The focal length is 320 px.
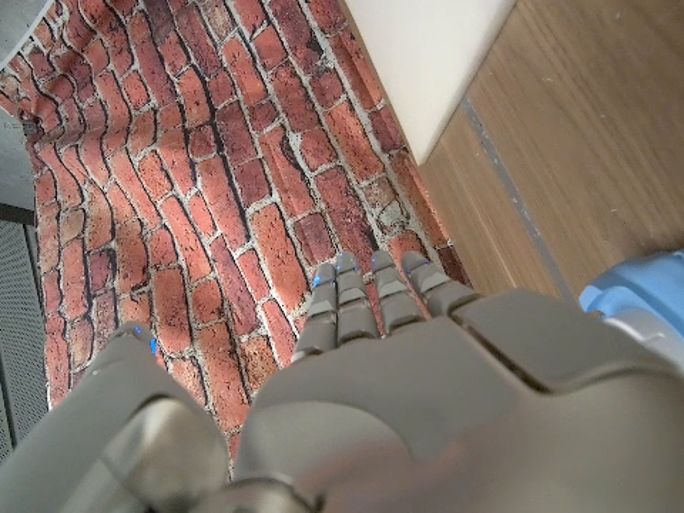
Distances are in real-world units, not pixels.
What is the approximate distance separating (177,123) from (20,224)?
46.85 inches

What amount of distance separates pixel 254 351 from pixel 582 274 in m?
0.50

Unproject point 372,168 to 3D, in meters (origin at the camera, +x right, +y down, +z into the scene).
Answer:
(0.052, -0.148, 0.603)

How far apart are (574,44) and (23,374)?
66.12 inches

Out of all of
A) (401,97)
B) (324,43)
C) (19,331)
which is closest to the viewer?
(401,97)

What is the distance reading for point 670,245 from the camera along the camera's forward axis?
0.19 m

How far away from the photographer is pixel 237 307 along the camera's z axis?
61.6cm

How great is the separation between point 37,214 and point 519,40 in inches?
41.32

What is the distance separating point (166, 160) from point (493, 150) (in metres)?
0.63

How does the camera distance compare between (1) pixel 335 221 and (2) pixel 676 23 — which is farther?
(1) pixel 335 221

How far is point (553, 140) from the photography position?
238 mm

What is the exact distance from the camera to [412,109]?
431 millimetres

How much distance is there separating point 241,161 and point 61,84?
2.140 ft

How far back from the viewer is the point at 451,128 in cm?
38.5

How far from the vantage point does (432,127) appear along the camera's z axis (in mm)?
408

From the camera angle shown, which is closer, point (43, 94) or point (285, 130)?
point (285, 130)

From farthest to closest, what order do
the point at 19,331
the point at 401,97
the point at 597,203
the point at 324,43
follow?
the point at 19,331 > the point at 324,43 > the point at 401,97 > the point at 597,203

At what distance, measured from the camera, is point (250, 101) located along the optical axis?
2.283 ft

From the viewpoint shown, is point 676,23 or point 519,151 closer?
point 676,23

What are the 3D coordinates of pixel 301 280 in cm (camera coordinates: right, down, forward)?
(-7.5, 3.9, 55.6)

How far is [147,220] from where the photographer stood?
2.267 feet

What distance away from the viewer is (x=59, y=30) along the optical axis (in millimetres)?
767

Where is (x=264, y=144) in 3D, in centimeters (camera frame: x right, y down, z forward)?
(-16.1, -20.8, 63.2)
